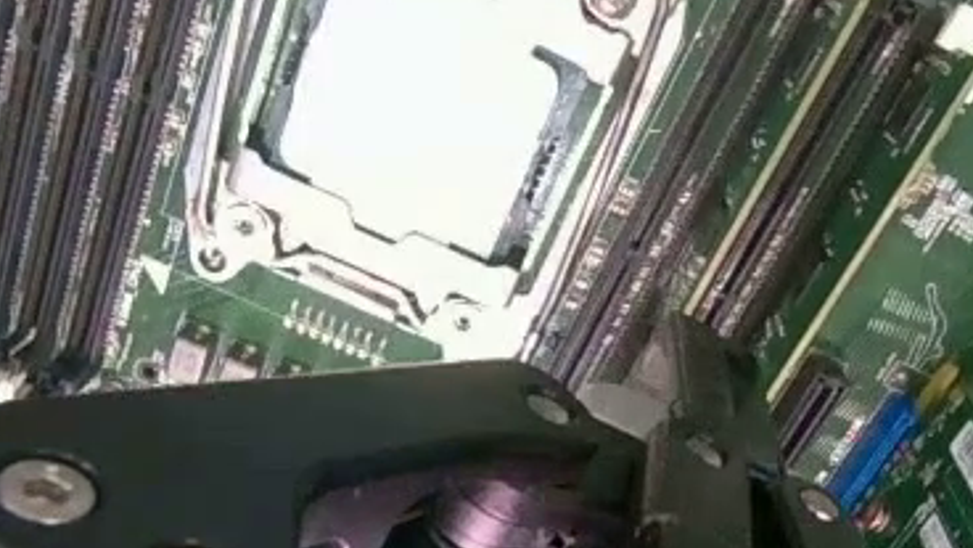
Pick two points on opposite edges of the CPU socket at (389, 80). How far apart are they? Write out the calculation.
True size ~ 7.5 cm
Opposite edges: (229, 33), (624, 150)
Apparent size = sqrt((624 - 229)**2 + (150 - 33)**2) = 412 px
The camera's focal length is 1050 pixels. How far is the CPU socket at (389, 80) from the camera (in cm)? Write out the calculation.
Distance = focal length * true size / apparent size = 1050 * 7.5 / 412 = 19.1 cm
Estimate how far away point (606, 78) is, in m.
0.189
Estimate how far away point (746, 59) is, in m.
0.191
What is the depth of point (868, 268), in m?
0.213
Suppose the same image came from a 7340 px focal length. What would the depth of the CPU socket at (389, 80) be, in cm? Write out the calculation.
Distance = focal length * true size / apparent size = 7340 * 7.5 / 412 = 133.6 cm
